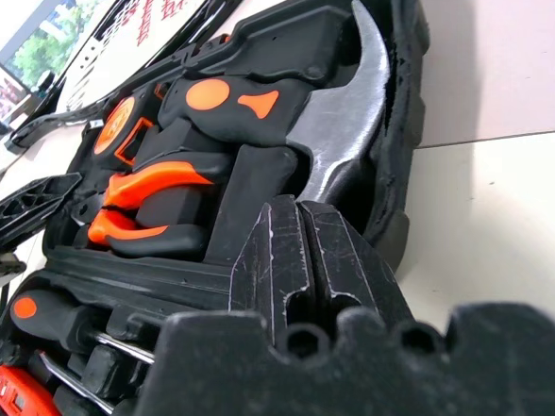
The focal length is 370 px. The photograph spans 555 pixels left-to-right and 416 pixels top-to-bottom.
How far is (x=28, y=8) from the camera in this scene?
0.795 metres

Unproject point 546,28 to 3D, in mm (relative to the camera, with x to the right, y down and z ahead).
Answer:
(91, -60, 124)

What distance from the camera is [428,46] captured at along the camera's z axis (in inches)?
5.53

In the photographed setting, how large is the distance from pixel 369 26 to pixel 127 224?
15.0 centimetres

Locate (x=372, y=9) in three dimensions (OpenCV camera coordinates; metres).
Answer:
(0.038, -0.079, 0.146)

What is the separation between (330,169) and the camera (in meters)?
0.124

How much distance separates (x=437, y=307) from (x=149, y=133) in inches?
7.06

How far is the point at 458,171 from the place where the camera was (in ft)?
0.393

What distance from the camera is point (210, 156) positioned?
165 mm

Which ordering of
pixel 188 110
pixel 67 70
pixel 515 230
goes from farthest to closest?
1. pixel 67 70
2. pixel 188 110
3. pixel 515 230

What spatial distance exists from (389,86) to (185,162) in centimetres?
9.4

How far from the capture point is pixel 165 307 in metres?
0.142

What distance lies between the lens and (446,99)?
135mm

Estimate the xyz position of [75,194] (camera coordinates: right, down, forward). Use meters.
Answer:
(-0.133, -0.009, 0.242)

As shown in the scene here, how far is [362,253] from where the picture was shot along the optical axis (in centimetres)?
7.1

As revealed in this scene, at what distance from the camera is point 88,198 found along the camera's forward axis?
234mm

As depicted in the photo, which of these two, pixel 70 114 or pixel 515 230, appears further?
pixel 70 114

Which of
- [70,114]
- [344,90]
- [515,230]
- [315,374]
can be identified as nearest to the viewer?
[315,374]

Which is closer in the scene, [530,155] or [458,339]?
[458,339]

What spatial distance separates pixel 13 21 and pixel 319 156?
1.026 m

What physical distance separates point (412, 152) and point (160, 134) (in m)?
0.141

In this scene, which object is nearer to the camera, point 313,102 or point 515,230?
point 515,230

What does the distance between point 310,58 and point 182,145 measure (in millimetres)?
74
